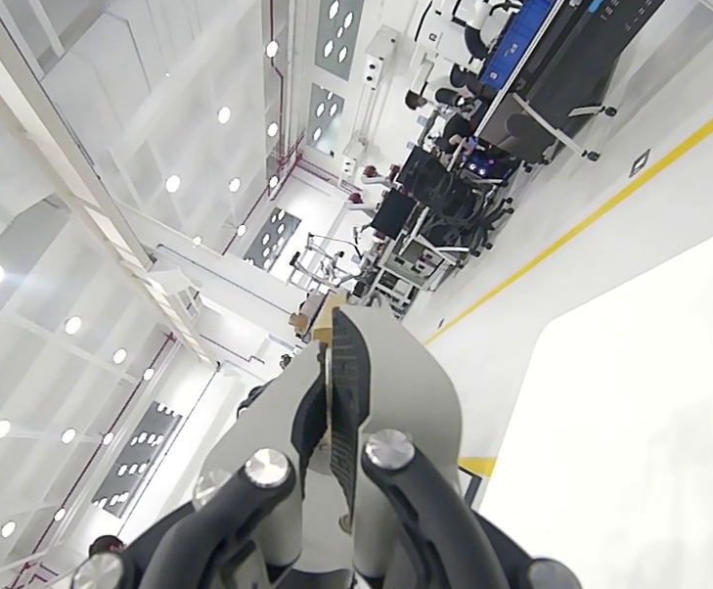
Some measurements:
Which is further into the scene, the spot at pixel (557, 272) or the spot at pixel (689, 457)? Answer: the spot at pixel (557, 272)
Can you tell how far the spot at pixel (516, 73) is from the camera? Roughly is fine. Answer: 2.9 m
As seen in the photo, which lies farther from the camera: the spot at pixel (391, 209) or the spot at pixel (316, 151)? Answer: the spot at pixel (316, 151)
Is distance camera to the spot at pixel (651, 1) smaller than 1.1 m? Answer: no
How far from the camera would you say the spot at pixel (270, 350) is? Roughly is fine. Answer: 6.8 m
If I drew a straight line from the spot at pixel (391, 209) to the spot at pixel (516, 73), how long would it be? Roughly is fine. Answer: 2.2 m
